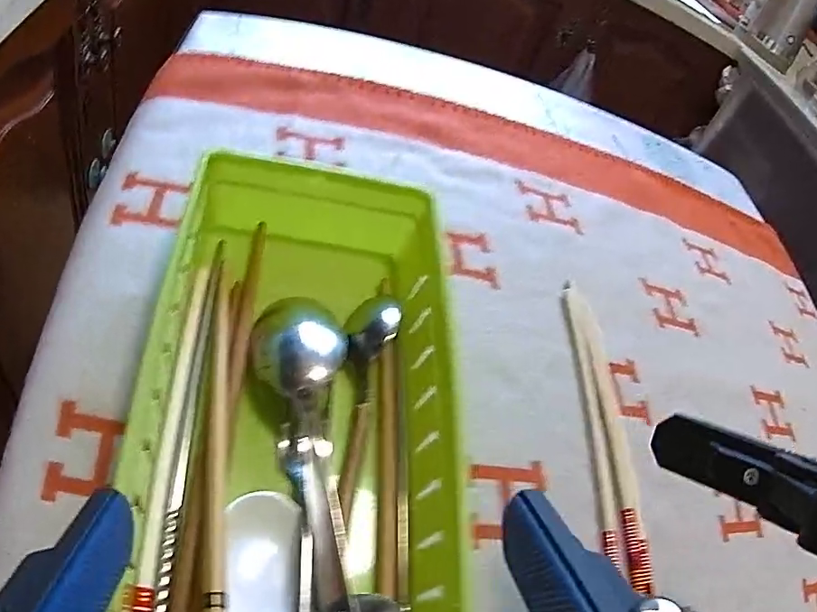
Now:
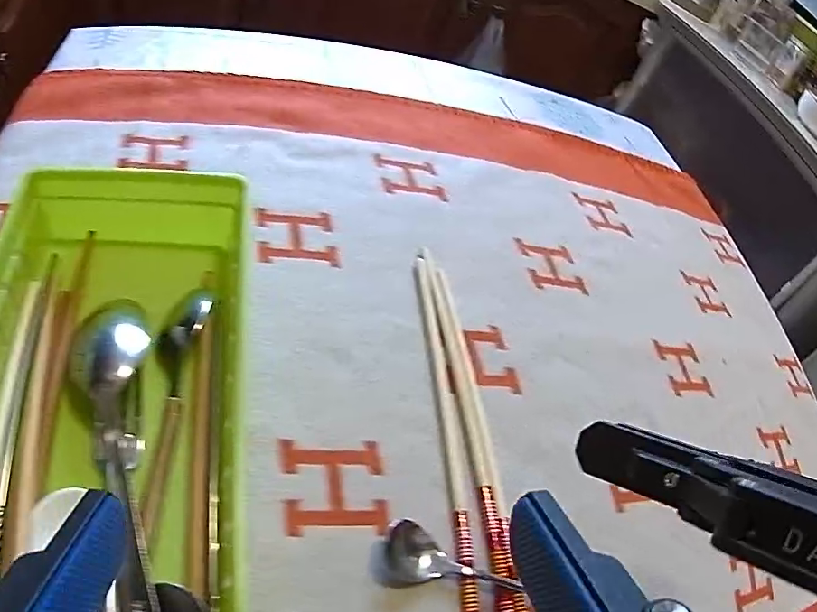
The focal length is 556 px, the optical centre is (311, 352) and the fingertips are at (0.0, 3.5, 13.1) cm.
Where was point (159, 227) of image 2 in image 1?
[336, 228]
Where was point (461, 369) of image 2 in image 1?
[607, 399]
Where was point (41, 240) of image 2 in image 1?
[210, 226]
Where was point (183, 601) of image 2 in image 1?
out of view
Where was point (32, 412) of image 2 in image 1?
[213, 407]
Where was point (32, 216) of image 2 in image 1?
[205, 199]
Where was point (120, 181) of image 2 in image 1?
[301, 176]
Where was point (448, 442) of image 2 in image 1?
[598, 466]
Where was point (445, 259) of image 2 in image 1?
[586, 291]
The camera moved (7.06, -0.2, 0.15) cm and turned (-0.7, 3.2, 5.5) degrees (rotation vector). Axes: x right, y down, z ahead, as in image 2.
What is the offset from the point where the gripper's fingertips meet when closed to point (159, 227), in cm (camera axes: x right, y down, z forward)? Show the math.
In image 1: (336, 228)
Lens distortion: small
Without the rotation = (336, 228) rotated by (0.7, -3.2, -5.5) degrees = (293, 221)
Disparity in x = 293 - 159 = 134 px
Pixels from centre = 293 - 311 = -18 px
Depth = (focal length * move right - pixels from centre * move ahead) / disparity = (556 * 7.06 - (-18) * 0.15) / 134 = (3925.36 - (-2.7)) / 134 = 3928.06 / 134 = 29.3 cm
Right of the camera ~ -8.4 cm
Down from the camera ~ -6.9 cm
From the fingertips = (right, down, depth) - fingertips = (-8.4, -6.9, 29.3) - (0.0, 3.5, 13.1) = (-8.4, -10.4, 16.2) cm
If I closed now, would that point be between the fingertips? no
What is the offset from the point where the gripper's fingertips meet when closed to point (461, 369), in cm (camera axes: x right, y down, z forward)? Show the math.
In image 1: (607, 399)
Lens distortion: too large to triangulate
Depth ~ 28.2 cm
Right of the camera ~ 7.8 cm
Down from the camera ~ 0.9 cm
From the fingertips = (right, down, depth) - fingertips = (7.8, 0.9, 28.2) - (0.0, 3.5, 13.1) = (7.8, -2.6, 15.1) cm
If I closed now, would that point be between the fingertips? no
